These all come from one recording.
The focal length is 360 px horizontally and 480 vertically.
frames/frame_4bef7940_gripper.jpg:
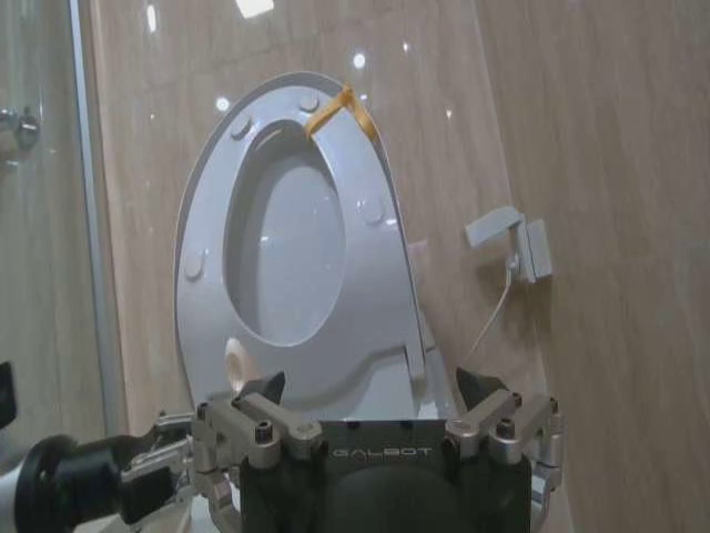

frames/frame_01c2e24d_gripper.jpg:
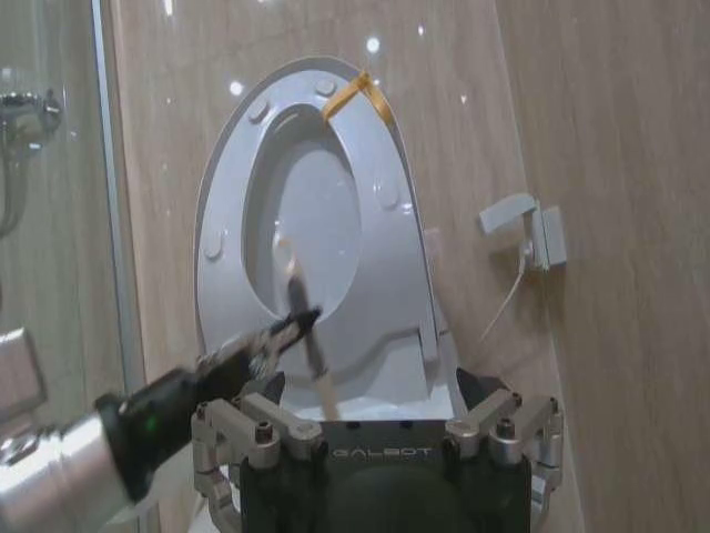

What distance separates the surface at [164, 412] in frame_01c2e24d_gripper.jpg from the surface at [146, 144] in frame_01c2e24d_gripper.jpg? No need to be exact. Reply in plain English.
Around 92 cm.
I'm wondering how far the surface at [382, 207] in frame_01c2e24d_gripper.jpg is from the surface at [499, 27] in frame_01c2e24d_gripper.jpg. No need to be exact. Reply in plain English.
I'd say 60 cm.
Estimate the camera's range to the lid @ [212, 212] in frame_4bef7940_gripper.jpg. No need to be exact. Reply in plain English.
About 61 cm.
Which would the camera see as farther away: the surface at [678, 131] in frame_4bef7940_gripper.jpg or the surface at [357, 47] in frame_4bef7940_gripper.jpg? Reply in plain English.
The surface at [357, 47] in frame_4bef7940_gripper.jpg is farther.
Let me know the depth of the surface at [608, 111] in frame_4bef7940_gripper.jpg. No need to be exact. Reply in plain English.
47 cm.
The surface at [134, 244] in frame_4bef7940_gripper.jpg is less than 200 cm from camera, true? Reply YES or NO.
YES
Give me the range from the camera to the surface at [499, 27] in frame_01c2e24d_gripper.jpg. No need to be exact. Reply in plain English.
Close to 88 cm.
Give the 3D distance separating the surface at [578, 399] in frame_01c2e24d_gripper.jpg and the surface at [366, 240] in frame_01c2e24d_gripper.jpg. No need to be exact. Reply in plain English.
It's about 54 cm.
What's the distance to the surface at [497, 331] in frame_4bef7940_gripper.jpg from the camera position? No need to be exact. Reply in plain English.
About 79 cm.
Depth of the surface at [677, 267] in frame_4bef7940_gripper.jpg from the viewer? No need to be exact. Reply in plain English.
Maybe 39 cm.
